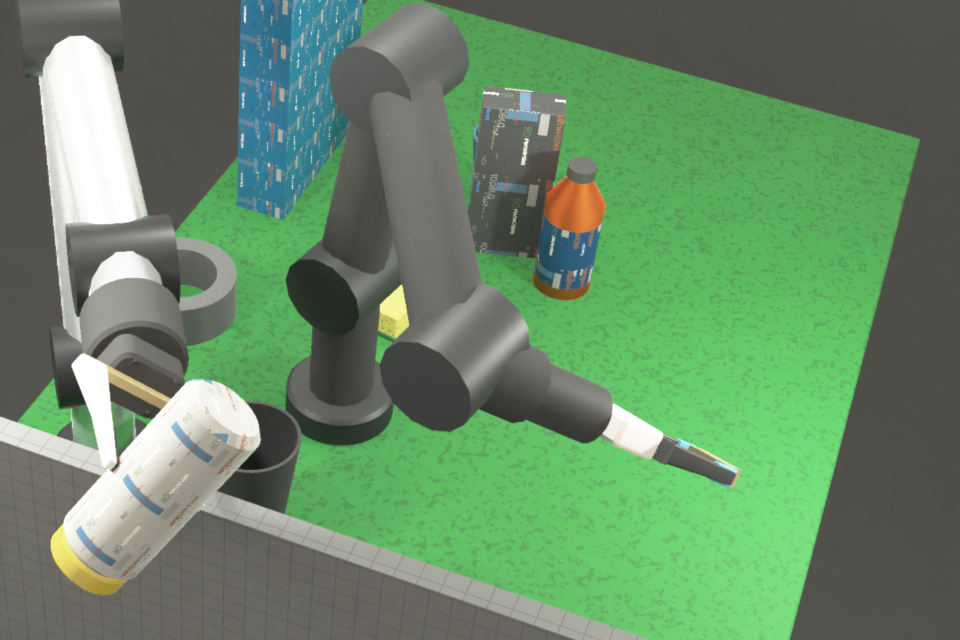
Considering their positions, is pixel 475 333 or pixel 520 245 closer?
pixel 475 333

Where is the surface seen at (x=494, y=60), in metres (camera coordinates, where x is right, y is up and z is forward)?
(0.019, 0.333, 2.149)

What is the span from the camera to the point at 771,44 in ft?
12.339

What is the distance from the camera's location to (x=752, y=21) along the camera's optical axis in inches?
150.73

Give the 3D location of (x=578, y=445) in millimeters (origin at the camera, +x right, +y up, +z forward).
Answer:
(96, -123, 1641)

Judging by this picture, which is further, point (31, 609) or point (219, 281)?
point (219, 281)

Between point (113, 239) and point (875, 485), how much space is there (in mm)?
1770

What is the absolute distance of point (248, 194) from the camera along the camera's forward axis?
1.849m

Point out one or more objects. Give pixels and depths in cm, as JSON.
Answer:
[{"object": "box", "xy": [514, 169], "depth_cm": 177.4}]

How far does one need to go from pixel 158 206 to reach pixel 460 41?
5.950ft

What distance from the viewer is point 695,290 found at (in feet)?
6.043

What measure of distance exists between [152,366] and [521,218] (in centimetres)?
71.7

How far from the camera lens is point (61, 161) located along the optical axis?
1375 mm

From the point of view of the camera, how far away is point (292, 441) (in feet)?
4.836

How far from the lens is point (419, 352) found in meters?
1.216

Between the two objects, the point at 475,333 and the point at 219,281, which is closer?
the point at 475,333

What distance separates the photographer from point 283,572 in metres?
1.148

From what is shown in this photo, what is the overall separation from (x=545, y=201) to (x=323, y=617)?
29.14 inches
